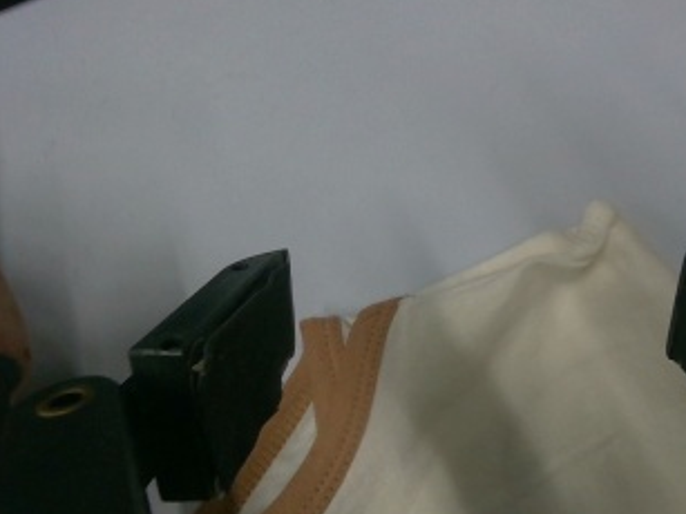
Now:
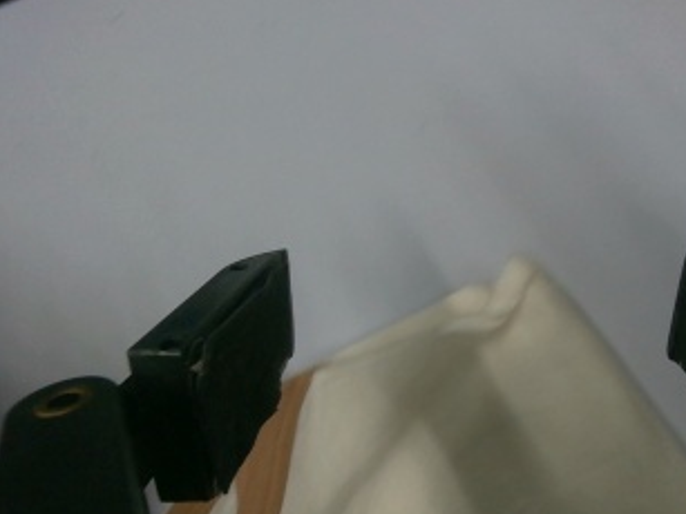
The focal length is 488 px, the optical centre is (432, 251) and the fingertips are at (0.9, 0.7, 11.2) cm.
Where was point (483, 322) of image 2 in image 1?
[568, 262]
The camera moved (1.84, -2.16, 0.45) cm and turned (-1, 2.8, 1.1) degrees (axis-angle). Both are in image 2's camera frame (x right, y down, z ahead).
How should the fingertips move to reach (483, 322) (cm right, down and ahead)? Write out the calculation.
Same point in image 1: (568, 262)
Lens distortion: small
With the camera's turn undone = (568, 262) rotated by (1, -2.8, -1.1) degrees = (543, 251)
Shift in y = 251 − 322 = -71 px
Pixels from centre = 251 − 251 = 0 px
Depth = (focal length × move down − pixels from centre × move ahead) / shift = (488 × (-2.16) − 0 × 0.45) / (-71) = (-1054.08 − 0) / (-71) = -1054.08 / (-71) = 14.8 cm
Right of the camera = (x − centre x) × depth / focal length = (483 − 432) × 14.8 / 488 = 1.5 cm
Down from the camera = (y − centre y) × depth / focal length = (322 − 251) × 14.8 / 488 = 2.2 cm
Offset = (right, down, depth) − fingertips = (1.5, 2.2, 14.8) − (0.9, 0.7, 11.2) = (0.6, 1.5, 3.6) cm
Is that point where the fingertips would close? no
